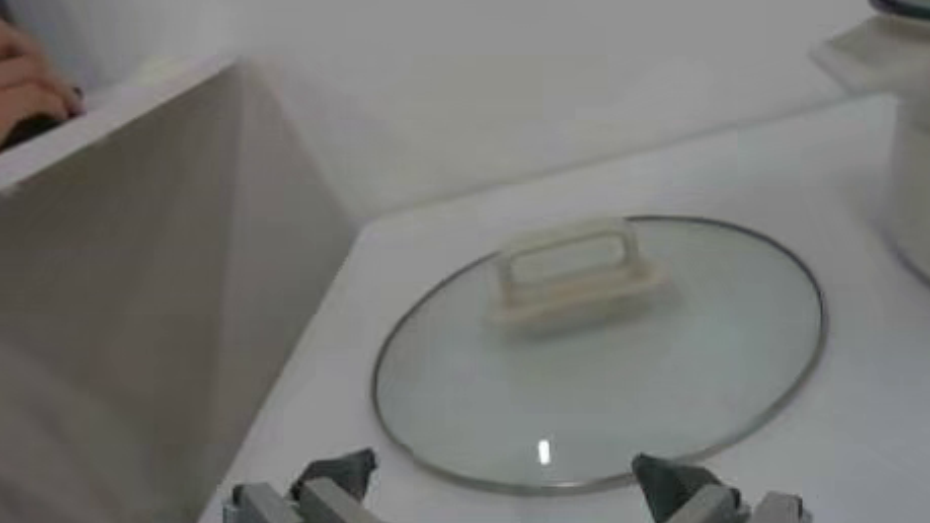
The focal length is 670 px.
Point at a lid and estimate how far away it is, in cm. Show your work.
Location: (614, 343)
Opposite edges: (380, 417), (817, 286)
Apparent size = √((817 - 380)² + (417 - 286)²) = 456 px
Actual size ≈ 26.8 cm
Distance from the camera = focal length × actual size / apparent size = 670 × 26.8 / 456 = 39.4 cm
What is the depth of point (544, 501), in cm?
31.2
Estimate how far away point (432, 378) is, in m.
0.415
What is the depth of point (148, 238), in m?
0.751
